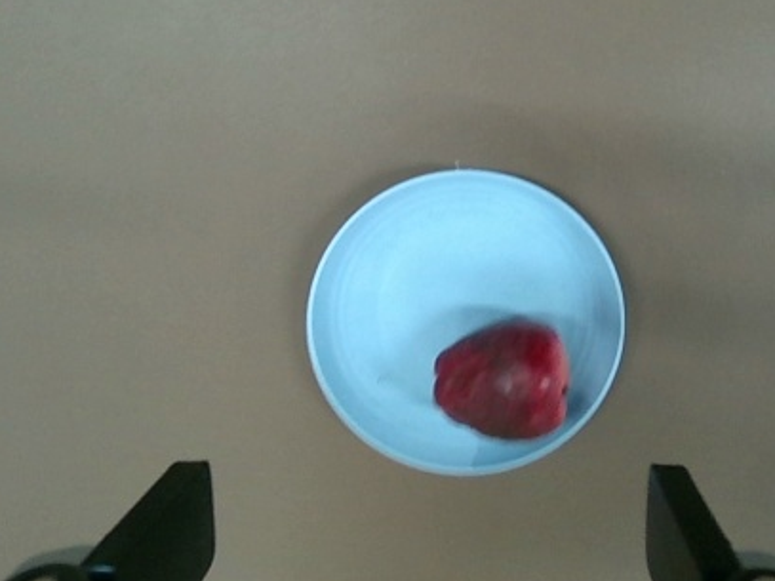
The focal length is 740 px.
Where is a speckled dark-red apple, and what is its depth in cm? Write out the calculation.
Pixel: (501, 376)
Edge pixels: (434, 374), (569, 383)
Apparent size = sqrt((569 - 434)^2 + (383 - 374)^2) = 135 px
Actual size: about 8.4 cm
Depth = focal length * actual size / apparent size = 740 * 8.4 / 135 = 46.0 cm
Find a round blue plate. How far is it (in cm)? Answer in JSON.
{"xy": [395, 280], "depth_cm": 47.6}
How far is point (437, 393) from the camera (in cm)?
45.8
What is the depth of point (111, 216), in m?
0.47
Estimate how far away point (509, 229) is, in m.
0.47
